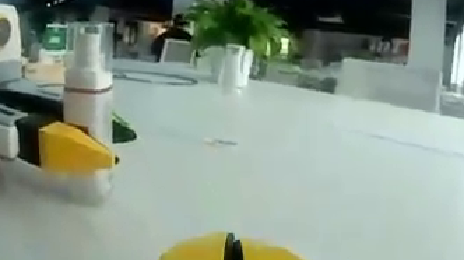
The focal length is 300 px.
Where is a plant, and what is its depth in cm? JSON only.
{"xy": [234, 21], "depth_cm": 92.2}
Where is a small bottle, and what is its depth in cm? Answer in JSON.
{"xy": [84, 105], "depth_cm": 16.1}
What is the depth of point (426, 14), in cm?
426.1
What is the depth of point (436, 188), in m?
0.26
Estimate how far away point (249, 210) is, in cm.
20.7
